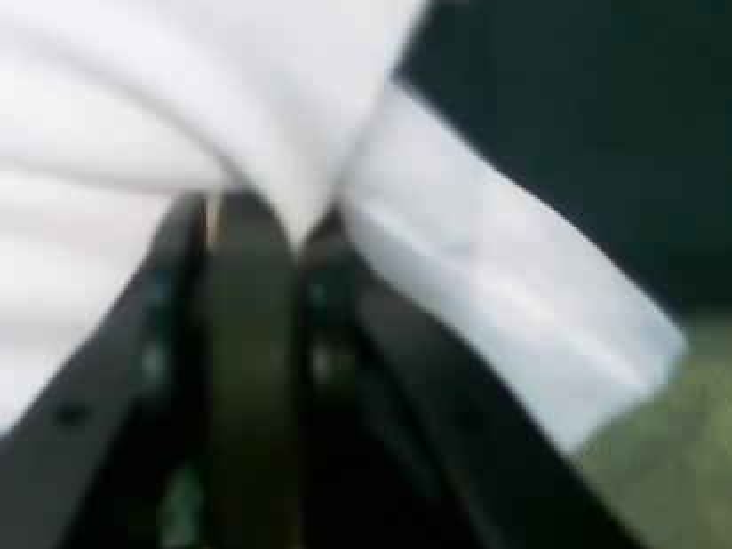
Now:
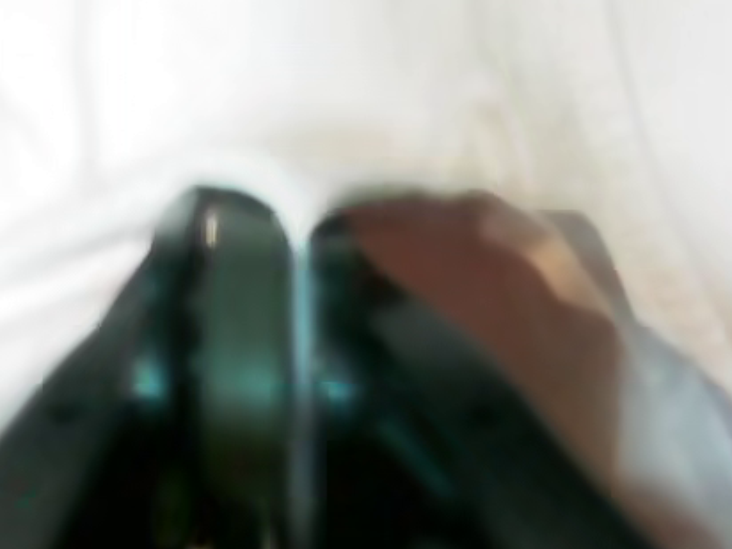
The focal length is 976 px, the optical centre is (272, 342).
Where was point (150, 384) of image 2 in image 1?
on the gripper
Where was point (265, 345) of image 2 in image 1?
moved
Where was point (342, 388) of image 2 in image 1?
on the gripper
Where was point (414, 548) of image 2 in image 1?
on the gripper
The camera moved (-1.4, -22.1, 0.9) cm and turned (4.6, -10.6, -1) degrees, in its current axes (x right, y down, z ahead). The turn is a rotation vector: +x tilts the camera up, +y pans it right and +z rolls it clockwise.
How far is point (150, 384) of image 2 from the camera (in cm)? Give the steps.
Match in image 1: it moves with the camera, so can't triangulate
Depth by eye ≈ 8.8 cm
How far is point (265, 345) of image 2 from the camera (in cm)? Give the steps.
Match in image 1: it moved, so can't triangulate
Depth by eye ≈ 9.5 cm
